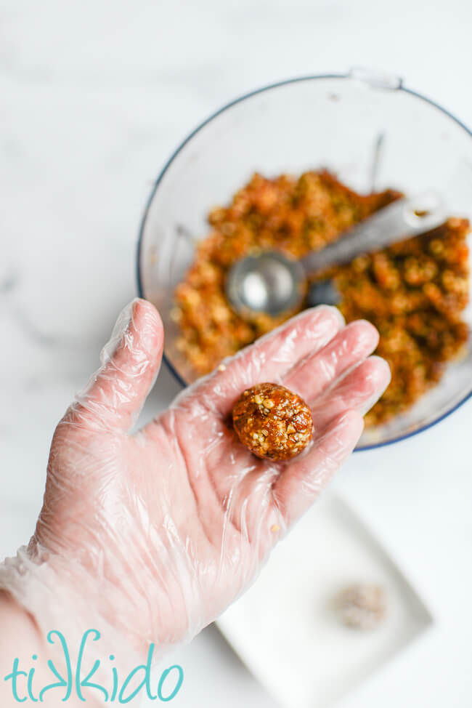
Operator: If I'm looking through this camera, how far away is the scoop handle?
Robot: Judging by eye, the scoop handle is 470 millimeters from the camera.
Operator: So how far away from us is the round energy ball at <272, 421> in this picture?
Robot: In camera coordinates, the round energy ball at <272, 421> has a depth of 407 millimeters.
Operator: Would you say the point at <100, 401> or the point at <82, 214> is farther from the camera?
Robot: Looking at the point at <100, 401> and the point at <82, 214>, the one further back is the point at <82, 214>.
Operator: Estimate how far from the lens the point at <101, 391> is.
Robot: The point at <101, 391> has a depth from the camera of 404 millimeters.
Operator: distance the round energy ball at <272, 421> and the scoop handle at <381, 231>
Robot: Measured in 3D, the distance from the round energy ball at <272, 421> to the scoop handle at <381, 231> is 124 millimeters.
